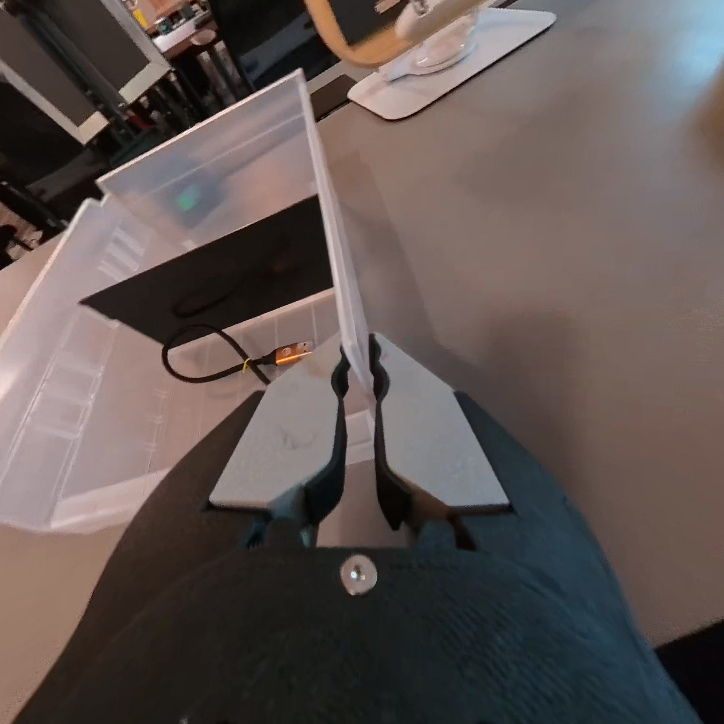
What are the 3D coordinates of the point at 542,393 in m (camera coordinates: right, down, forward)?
(0.098, 0.017, 0.166)

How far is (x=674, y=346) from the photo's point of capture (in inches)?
6.11

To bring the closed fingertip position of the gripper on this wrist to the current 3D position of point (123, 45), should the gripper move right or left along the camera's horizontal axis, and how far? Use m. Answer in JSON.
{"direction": "left", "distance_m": 0.405}

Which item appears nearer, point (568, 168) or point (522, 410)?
point (522, 410)

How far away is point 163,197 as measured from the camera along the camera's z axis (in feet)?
0.934

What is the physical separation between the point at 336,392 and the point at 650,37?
45.4cm

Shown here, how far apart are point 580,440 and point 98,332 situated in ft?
1.031

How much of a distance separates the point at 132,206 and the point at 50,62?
52.7cm

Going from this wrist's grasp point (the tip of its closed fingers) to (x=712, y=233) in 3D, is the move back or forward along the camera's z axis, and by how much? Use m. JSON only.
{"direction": "forward", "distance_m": 0.024}

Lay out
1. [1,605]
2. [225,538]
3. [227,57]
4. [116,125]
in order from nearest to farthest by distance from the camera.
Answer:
[225,538], [1,605], [116,125], [227,57]

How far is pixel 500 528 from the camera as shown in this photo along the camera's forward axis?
60 mm

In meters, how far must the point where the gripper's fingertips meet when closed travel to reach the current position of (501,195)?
0.192

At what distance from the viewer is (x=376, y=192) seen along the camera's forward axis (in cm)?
30.6

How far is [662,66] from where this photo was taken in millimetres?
258

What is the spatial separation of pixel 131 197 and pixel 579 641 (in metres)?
0.387

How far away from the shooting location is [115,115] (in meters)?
0.556

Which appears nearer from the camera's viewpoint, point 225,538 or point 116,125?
point 225,538

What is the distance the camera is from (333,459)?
7.4 cm

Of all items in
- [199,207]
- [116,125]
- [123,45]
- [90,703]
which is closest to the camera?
[90,703]

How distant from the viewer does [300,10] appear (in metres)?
1.332

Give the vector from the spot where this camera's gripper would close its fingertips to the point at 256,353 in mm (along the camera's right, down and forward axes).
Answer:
(-84, 8, 90)

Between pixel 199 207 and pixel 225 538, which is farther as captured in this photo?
pixel 199 207

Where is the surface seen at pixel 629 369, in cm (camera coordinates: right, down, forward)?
(13.8, 0.4, 15.7)

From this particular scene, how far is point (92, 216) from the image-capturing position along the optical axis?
0.815 feet

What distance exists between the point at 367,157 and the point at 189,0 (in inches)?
114.67

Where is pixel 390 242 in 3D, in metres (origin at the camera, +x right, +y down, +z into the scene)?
(0.025, -0.104, 0.264)

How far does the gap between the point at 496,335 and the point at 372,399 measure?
4.29 inches
